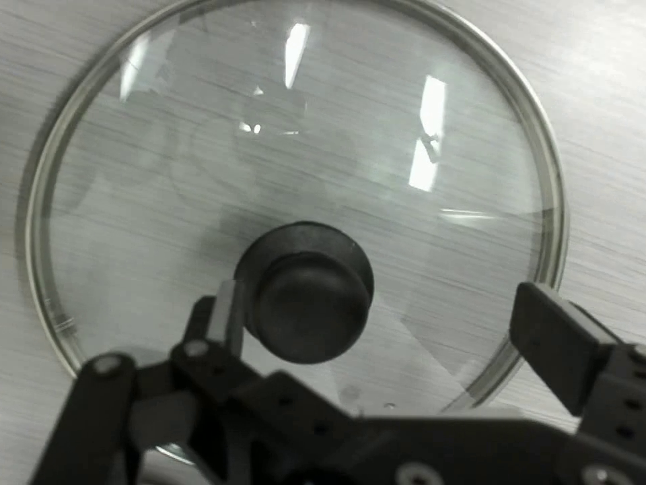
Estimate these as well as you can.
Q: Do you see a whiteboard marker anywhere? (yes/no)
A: no
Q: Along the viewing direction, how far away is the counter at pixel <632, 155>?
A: about 23.9 cm
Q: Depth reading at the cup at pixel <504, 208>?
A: not in frame
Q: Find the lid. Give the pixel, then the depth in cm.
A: <296, 189>, 22.8 cm
